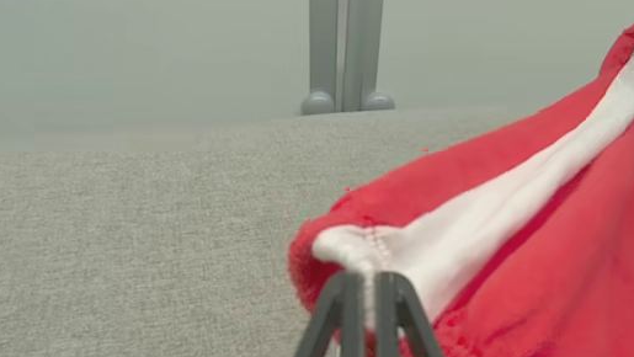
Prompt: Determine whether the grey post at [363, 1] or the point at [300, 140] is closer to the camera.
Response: point at [300, 140]

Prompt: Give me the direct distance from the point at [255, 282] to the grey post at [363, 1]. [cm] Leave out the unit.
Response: 49.4

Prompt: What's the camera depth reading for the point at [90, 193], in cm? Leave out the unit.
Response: 29.8

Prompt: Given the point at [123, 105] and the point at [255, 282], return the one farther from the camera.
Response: point at [123, 105]

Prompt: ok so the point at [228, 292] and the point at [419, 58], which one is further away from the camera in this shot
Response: point at [419, 58]

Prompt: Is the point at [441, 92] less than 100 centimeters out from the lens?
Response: yes

